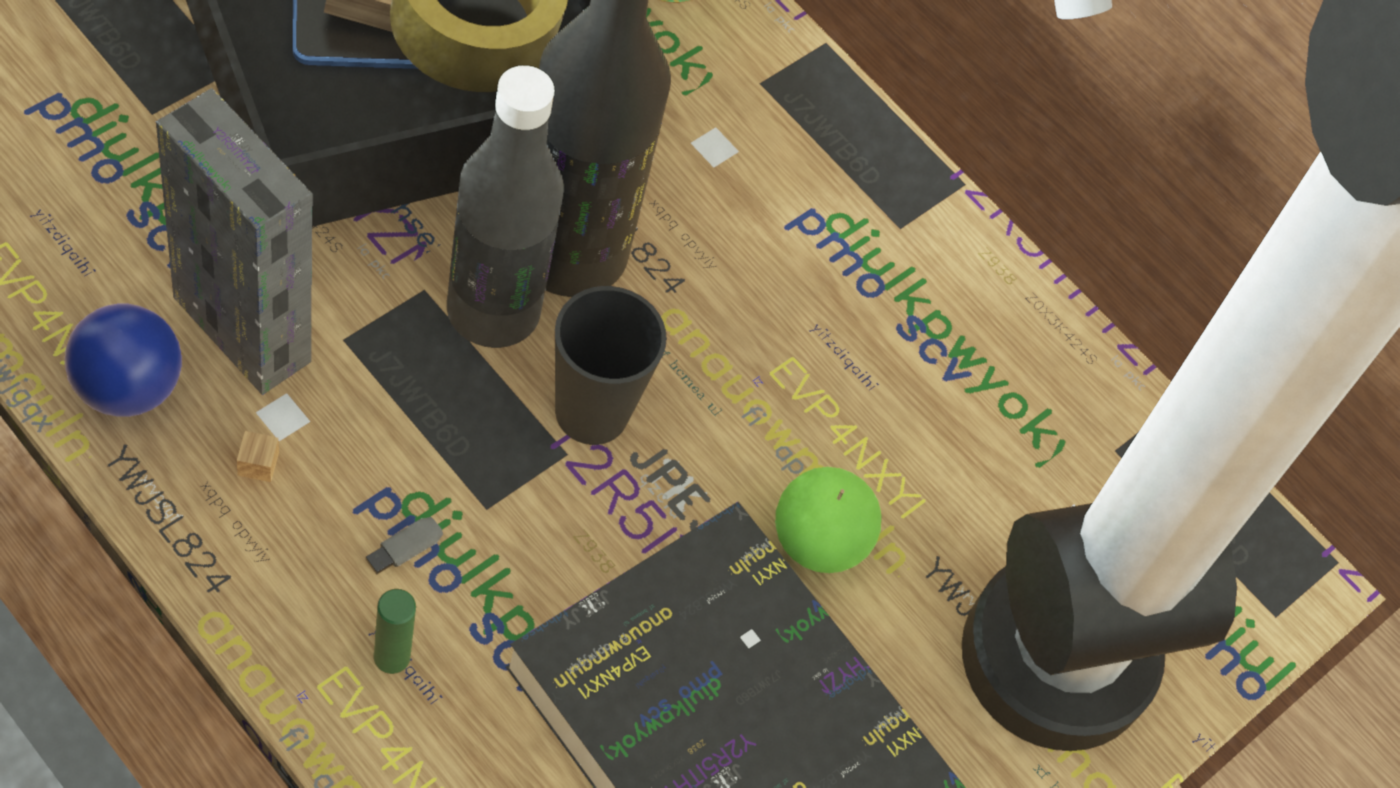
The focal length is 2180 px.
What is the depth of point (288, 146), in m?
1.410
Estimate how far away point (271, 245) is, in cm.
118.9
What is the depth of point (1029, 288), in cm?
145.2
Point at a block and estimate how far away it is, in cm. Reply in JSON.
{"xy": [257, 456], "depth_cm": 128.3}
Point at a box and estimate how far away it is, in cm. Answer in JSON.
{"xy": [237, 239], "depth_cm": 119.5}
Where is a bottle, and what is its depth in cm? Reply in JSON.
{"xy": [506, 218], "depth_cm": 124.2}
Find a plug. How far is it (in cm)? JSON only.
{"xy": [405, 545], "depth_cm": 128.2}
